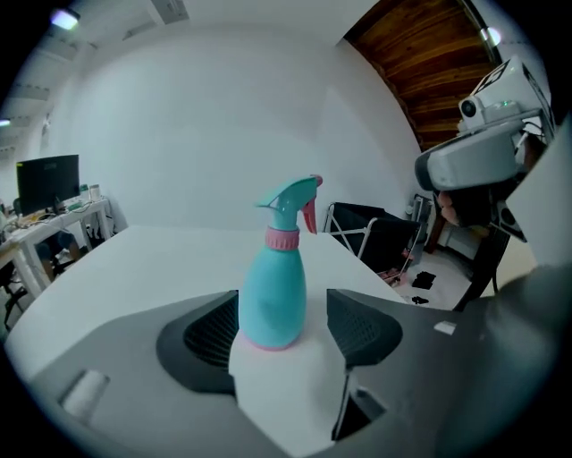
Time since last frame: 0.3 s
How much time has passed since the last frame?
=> It has been 0.3 s since the last frame.
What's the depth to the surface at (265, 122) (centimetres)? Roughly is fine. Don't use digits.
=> Ninety centimetres.
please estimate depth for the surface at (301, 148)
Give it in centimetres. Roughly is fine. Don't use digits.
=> One hundred three centimetres.
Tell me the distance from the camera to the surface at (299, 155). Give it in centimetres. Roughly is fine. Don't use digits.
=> One hundred five centimetres.
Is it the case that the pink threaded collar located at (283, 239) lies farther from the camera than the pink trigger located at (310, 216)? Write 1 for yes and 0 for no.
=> 0
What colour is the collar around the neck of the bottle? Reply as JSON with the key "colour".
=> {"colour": "pink"}
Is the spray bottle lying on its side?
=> No, the spray bottle is standing upright.
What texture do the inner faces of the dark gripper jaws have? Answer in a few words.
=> Ridged, with fine grooves
